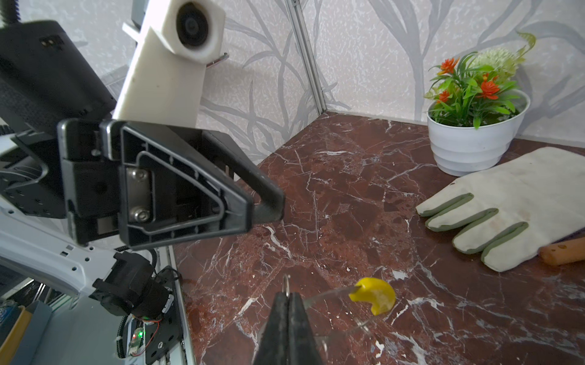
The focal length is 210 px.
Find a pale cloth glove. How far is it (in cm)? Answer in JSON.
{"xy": [521, 200], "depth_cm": 31.4}
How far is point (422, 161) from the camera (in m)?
0.465
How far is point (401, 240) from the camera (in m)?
0.360
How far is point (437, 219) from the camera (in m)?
0.337
